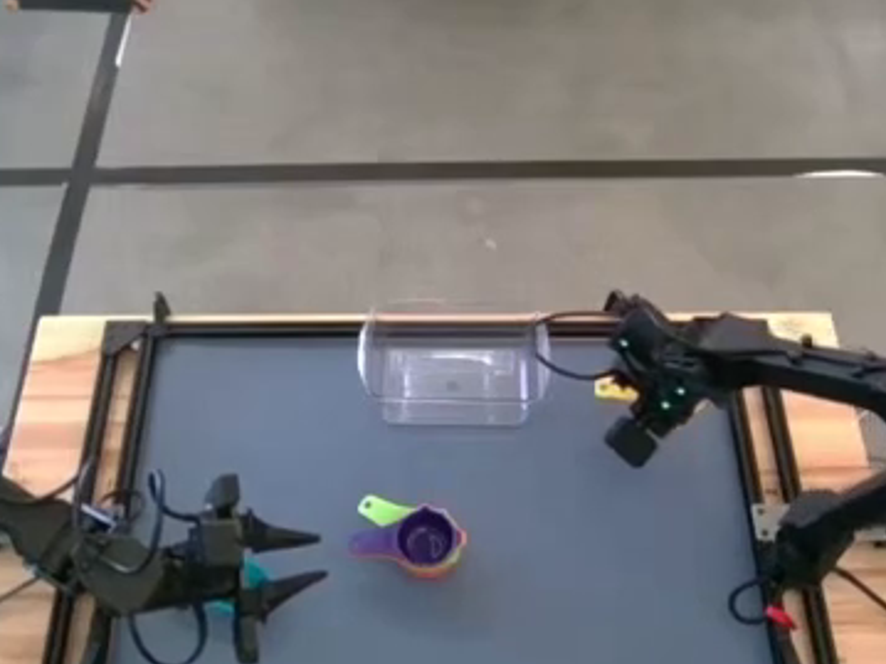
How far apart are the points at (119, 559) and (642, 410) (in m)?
0.646
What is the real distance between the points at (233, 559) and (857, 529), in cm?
65.5
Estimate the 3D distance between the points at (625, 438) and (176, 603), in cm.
55.9
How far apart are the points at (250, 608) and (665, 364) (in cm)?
50.6
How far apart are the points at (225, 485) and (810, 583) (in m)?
0.693
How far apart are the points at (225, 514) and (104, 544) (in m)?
0.145
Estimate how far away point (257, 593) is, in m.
0.746
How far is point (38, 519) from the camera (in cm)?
72.3
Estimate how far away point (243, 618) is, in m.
0.722
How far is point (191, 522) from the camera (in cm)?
71.5
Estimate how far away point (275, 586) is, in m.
0.756
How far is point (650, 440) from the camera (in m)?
0.973
